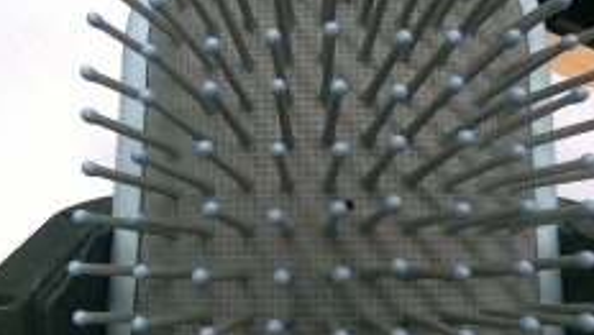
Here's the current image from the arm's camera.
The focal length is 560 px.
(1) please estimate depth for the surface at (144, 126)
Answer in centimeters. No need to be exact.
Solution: 8 cm.
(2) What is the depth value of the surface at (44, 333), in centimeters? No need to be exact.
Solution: 6 cm.
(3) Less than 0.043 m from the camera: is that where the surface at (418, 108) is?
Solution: No.
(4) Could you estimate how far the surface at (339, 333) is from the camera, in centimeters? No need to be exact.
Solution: 7 cm.
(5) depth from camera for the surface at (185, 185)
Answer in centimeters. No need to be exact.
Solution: 8 cm.
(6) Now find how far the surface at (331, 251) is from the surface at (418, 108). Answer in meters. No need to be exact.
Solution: 0.03 m.
